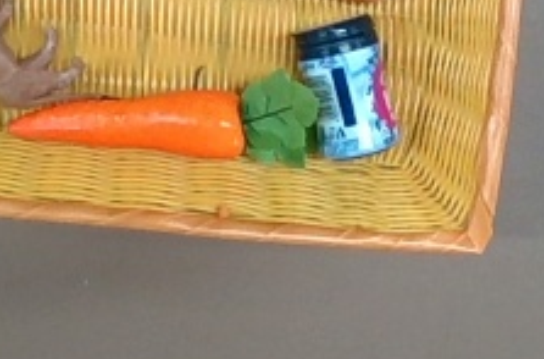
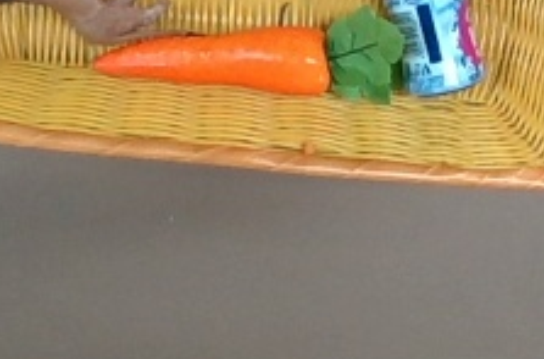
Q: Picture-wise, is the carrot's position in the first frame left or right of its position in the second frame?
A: left
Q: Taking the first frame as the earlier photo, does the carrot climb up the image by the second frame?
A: yes
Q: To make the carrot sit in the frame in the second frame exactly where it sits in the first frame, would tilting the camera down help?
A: no
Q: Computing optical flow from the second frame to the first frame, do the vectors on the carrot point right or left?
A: left
